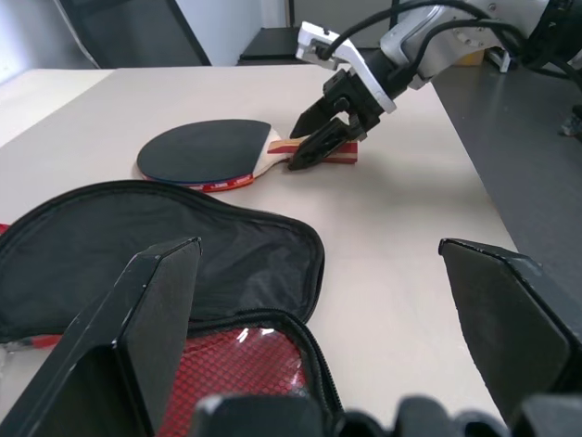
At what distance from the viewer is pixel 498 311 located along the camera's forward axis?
0.076m

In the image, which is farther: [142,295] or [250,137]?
[250,137]

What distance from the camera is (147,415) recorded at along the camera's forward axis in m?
0.065

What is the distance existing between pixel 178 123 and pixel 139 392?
0.498m

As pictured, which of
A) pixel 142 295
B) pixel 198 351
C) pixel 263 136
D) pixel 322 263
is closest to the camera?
pixel 142 295

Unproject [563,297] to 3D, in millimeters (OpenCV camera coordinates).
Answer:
(49, 14, 65)

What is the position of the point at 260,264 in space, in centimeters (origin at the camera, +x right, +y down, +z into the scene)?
(-2.3, 3.6, 28.5)

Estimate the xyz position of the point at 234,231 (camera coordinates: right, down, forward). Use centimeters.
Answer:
(-4.9, 1.1, 32.4)

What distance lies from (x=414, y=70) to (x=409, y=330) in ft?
0.744

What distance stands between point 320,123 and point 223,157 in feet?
0.381

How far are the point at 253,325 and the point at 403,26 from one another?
0.280 metres

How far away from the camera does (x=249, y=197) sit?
369 millimetres

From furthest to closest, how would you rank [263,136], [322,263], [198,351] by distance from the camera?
[263,136] > [322,263] > [198,351]

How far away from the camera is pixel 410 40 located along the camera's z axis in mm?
315

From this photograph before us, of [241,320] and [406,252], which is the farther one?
[406,252]

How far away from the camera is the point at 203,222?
1.106 ft

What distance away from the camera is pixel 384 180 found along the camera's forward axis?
0.371m

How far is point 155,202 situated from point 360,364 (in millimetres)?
248

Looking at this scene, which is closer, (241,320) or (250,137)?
(241,320)

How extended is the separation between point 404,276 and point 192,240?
21.2 centimetres

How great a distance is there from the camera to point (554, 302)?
64mm

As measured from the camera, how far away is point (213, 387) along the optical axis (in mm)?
209

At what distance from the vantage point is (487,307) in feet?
0.263
